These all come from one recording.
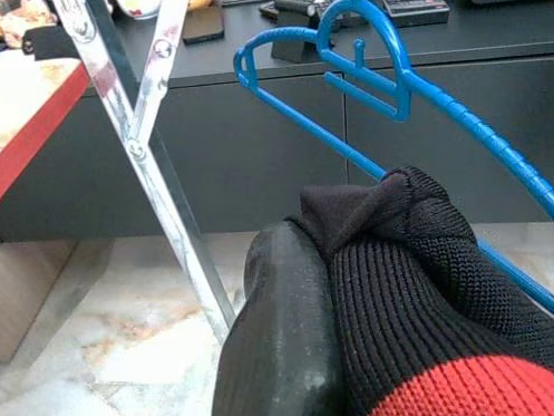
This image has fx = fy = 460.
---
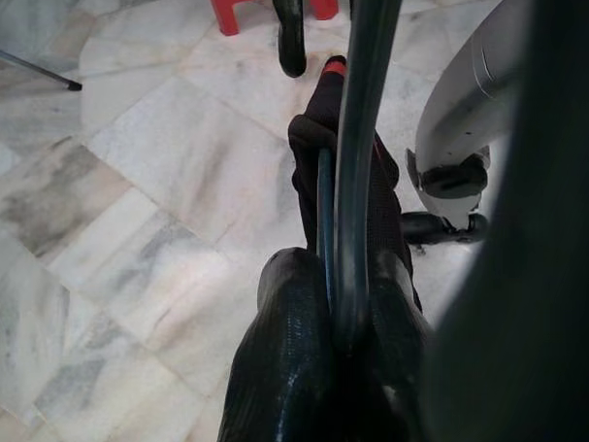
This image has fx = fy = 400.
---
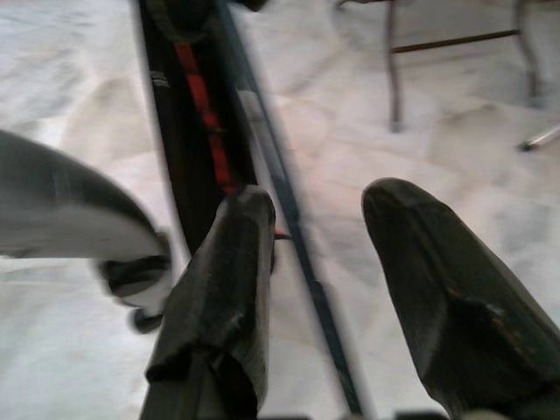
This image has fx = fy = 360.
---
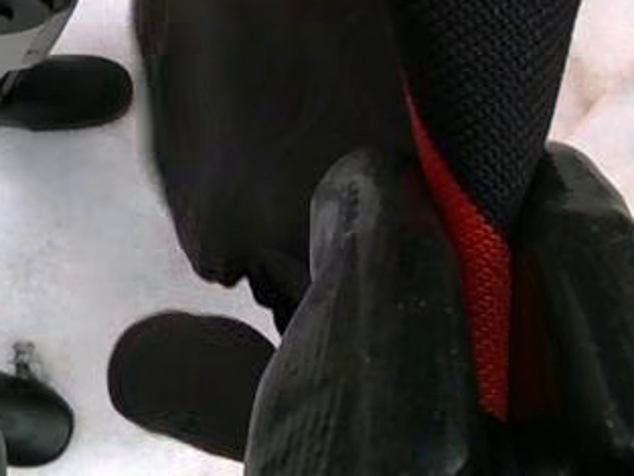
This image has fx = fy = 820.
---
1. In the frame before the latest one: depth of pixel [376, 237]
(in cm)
8.8
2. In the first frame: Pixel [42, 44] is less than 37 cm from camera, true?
No
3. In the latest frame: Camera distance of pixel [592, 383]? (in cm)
6.1
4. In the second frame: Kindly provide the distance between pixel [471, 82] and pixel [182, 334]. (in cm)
77.3
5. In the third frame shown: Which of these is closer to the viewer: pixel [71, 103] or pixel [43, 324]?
pixel [43, 324]
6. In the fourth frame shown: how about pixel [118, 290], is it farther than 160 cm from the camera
No
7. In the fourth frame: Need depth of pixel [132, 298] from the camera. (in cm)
70.0
